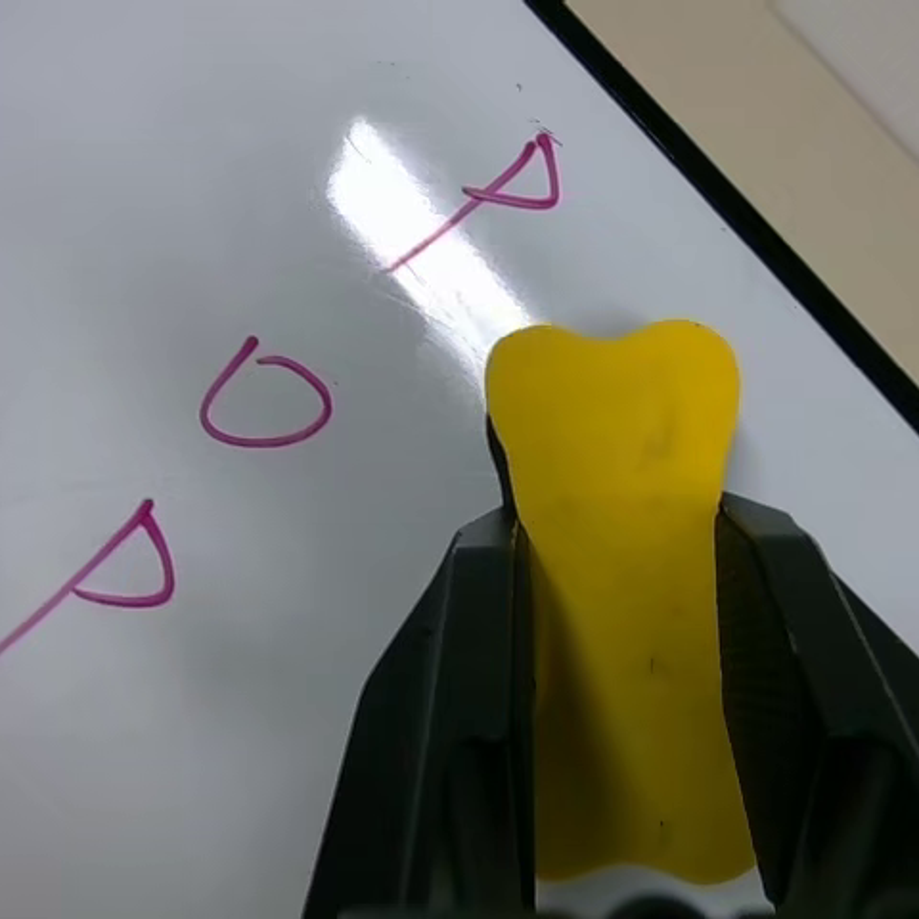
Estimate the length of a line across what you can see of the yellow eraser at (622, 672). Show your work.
Physical span ≈ 6.3 cm
Edge pixels: (610, 340), (629, 862)
Span in pixels = √((629 − 610)² + (862 − 340)²) = 522 px
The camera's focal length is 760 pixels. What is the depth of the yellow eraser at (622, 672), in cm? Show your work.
Distance = focal length × physical span / span in pixels = 760 × 6.3 / 522 = 9.2 cm
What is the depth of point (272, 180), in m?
0.127
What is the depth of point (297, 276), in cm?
12.4
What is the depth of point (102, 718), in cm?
11.6
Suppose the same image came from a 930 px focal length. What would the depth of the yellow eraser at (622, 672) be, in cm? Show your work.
Distance = focal length × physical span / span in pixels = 930 × 6.3 / 522 = 11.2 cm
